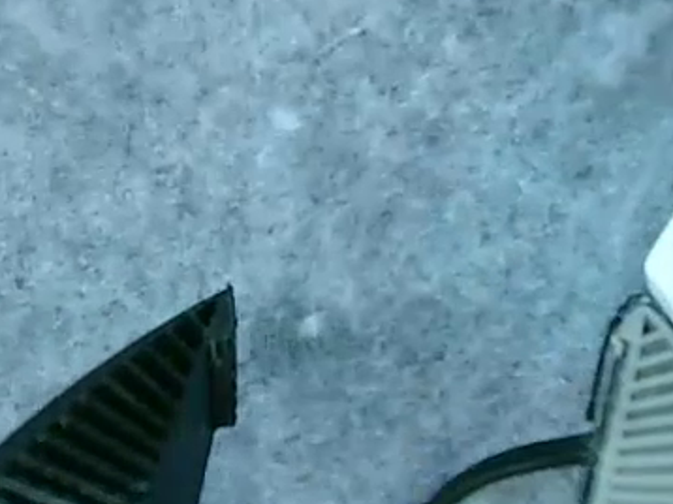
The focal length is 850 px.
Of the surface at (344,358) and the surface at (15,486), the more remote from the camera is the surface at (344,358).
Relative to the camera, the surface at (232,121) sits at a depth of 118 millimeters.
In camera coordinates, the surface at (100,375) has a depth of 107 millimeters.
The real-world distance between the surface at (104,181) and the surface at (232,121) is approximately 21 millimeters.
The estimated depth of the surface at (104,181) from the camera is 122 millimeters.
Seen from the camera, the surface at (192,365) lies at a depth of 113 millimeters.
